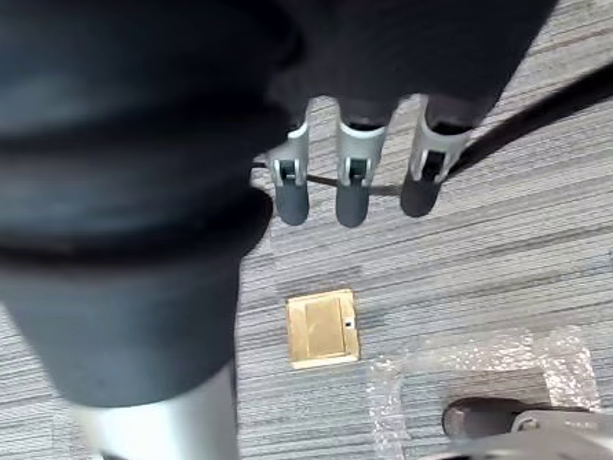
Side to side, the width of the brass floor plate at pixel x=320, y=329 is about 11.8 cm.
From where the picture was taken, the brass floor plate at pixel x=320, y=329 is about 67.6 cm away.
